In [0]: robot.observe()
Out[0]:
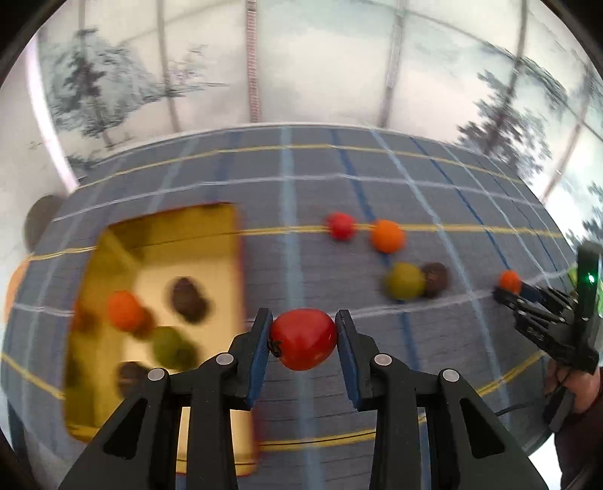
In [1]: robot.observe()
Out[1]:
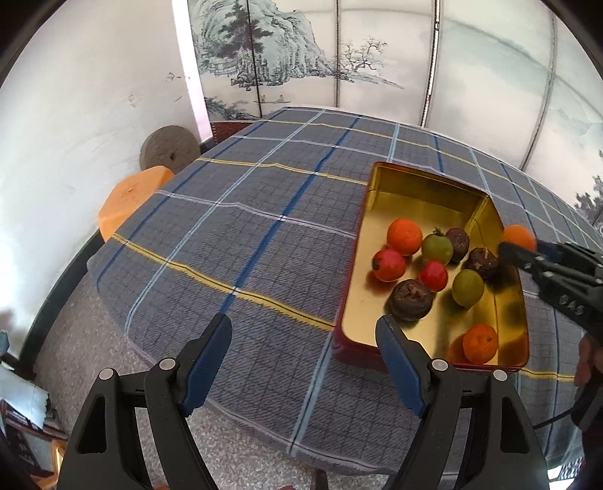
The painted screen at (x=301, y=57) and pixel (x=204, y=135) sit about 1.009m from each other.
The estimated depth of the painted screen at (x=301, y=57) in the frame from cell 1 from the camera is 0.874m.
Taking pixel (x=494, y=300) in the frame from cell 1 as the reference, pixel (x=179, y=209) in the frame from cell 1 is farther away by 0.115m.
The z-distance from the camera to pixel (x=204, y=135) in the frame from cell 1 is 1.527m.
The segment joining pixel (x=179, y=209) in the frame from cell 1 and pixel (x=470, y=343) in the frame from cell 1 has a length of 0.390m.
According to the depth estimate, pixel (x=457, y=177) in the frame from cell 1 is 0.344m from the camera.
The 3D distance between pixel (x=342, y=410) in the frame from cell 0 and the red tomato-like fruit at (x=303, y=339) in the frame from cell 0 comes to 0.108m.
